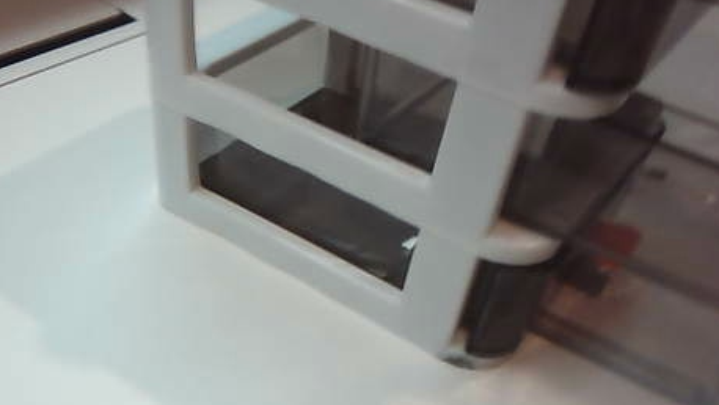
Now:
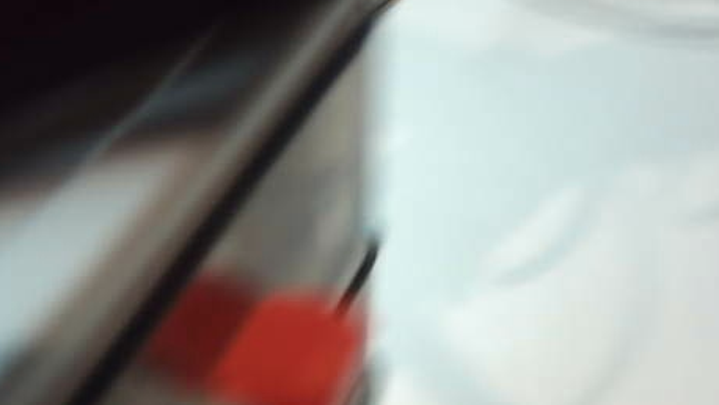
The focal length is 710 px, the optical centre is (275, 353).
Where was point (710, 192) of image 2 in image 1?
out of view
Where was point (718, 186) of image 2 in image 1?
out of view
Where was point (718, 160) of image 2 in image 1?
out of view
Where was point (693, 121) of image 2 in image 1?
out of view
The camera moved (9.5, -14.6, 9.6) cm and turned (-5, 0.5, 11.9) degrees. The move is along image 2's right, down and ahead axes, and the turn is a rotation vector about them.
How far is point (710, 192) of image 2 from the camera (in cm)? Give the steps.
Match in image 1: out of view, so can't triangulate
Depth by eye ≈ 27.1 cm
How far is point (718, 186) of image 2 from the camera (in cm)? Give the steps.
Match in image 1: out of view, so can't triangulate
Depth by eye ≈ 27.3 cm
